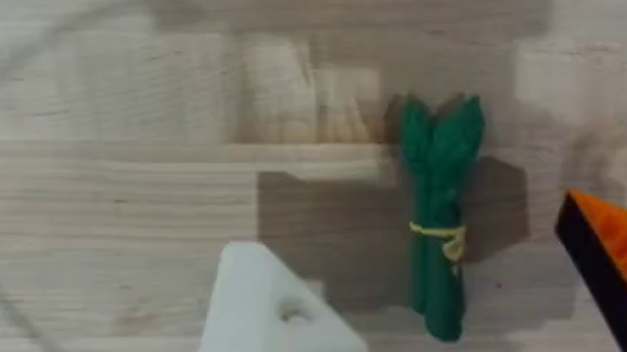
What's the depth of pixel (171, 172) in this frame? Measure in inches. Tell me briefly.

The z-distance from the camera to pixel (171, 172) is 9.0 in.

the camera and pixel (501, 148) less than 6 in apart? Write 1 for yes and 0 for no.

0

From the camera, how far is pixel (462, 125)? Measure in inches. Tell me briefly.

From the viewpoint of this photo, pixel (462, 125) is 8.1 in away.

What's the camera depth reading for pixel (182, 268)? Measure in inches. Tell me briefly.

The estimated depth of pixel (182, 268) from the camera is 9.3 in.

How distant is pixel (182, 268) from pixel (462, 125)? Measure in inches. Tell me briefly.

As the crow flies, pixel (462, 125) to pixel (182, 268) is 5.4 in.

